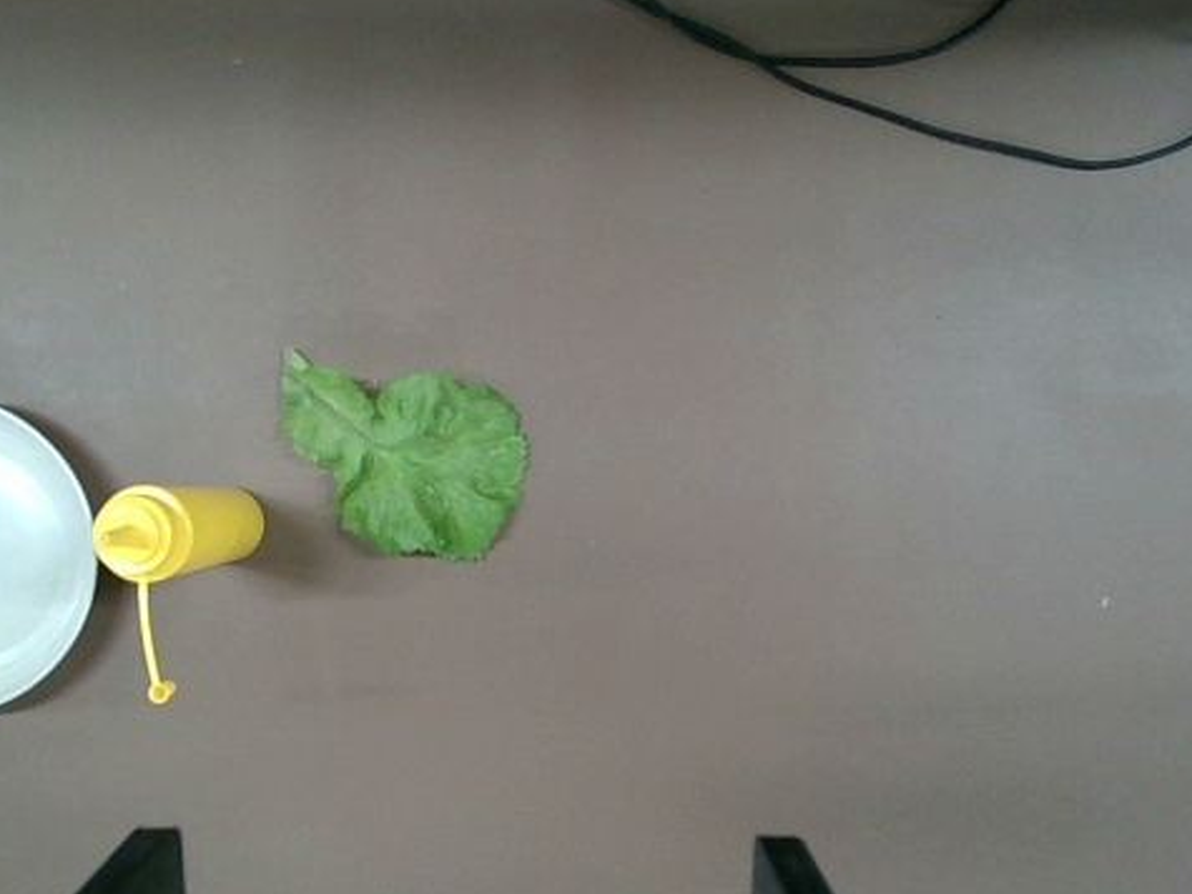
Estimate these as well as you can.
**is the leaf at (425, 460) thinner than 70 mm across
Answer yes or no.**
no

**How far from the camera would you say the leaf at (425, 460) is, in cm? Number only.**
59.9

